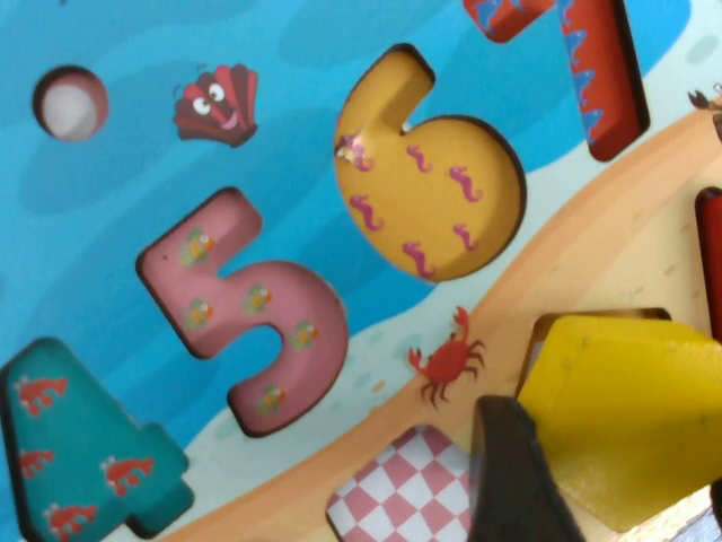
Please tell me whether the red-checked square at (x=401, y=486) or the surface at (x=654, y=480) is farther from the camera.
red-checked square at (x=401, y=486)

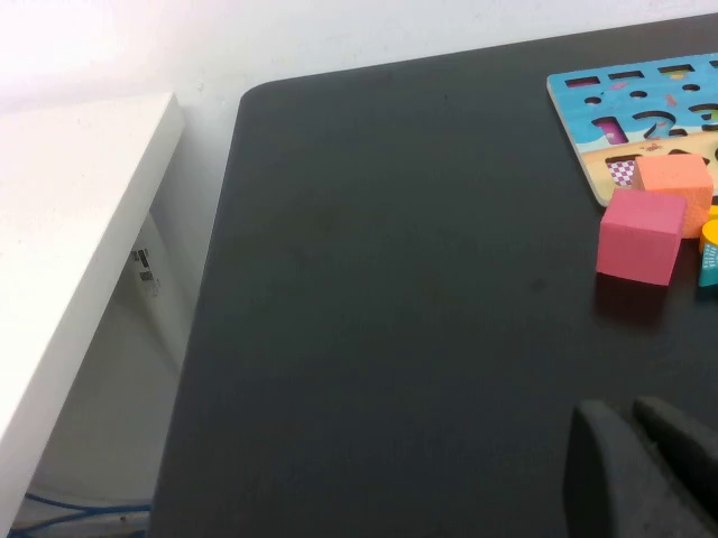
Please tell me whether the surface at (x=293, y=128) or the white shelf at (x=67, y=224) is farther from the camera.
surface at (x=293, y=128)

